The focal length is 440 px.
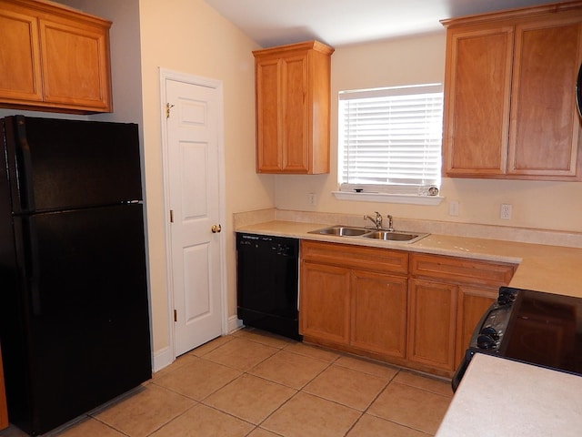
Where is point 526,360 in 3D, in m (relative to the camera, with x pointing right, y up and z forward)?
(0.66, -0.40, 1.23)

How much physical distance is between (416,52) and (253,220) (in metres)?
1.90

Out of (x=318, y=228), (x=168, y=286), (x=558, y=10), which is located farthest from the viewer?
(x=318, y=228)

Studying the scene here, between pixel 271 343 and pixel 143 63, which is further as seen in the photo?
pixel 271 343

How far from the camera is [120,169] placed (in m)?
2.62

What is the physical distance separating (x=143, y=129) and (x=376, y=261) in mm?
1811

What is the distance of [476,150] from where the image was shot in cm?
288

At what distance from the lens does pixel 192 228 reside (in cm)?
333

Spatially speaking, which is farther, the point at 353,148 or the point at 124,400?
the point at 353,148

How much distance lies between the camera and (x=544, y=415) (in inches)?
37.9

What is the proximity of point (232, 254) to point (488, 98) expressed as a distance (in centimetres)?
227

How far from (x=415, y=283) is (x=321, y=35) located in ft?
6.73

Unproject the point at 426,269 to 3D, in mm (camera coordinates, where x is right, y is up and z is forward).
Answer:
(894, -340, 2918)

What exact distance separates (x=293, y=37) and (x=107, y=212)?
6.93 ft

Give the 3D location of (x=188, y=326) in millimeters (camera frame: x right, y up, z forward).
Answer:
(-782, -824, 3367)

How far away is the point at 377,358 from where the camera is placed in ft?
10.6

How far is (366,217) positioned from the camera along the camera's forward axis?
3.64 m

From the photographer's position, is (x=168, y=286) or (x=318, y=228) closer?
(x=168, y=286)

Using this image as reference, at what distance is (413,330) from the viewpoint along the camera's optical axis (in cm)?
301

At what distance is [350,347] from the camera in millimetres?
3318

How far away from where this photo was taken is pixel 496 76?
277 centimetres

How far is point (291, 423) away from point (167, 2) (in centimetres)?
281

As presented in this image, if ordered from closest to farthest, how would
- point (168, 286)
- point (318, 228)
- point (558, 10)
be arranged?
1. point (558, 10)
2. point (168, 286)
3. point (318, 228)
